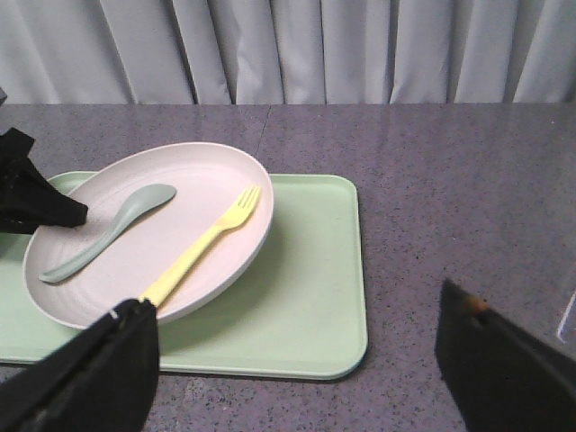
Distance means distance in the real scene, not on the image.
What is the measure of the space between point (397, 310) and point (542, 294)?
0.127 metres

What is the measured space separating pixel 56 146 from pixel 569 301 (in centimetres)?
65.5

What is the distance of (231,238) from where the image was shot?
423 millimetres

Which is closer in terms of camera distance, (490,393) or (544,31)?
(490,393)

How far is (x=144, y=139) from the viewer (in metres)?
0.653

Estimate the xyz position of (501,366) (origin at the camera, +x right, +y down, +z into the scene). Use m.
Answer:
(0.041, 0.030, 0.084)

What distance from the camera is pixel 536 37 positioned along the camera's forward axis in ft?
2.092

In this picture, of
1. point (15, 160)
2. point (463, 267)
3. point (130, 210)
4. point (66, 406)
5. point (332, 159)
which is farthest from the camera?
point (332, 159)

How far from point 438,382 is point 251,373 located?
0.447 ft

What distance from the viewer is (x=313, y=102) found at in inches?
28.86

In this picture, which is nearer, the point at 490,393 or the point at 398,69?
the point at 490,393

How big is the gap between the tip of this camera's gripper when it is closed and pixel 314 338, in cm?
25.0

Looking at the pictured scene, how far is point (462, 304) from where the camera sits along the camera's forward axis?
4.01 inches

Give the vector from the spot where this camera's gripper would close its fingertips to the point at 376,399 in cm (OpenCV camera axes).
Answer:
(6.2, 10.5, 19.9)

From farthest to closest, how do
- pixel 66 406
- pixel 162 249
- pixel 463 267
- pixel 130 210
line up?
pixel 130 210, pixel 162 249, pixel 463 267, pixel 66 406

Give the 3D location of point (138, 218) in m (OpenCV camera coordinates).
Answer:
(-0.158, 0.014, 0.479)

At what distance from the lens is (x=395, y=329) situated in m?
0.361

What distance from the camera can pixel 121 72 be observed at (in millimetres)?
740

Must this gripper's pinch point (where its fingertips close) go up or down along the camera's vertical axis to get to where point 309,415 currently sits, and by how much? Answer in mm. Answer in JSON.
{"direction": "down", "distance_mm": 113}

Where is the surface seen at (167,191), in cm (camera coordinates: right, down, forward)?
(-13.1, -1.6, 49.5)

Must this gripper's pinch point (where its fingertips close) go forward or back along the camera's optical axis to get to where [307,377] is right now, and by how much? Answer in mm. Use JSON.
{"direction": "forward", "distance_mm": 208}

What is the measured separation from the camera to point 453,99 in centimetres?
71.5

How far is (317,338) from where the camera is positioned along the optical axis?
35.4cm

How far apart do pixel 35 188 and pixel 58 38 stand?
41.7cm

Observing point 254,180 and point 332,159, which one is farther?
point 332,159

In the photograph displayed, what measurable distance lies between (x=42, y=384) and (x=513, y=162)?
0.590 metres

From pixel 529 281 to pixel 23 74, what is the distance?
0.802 metres
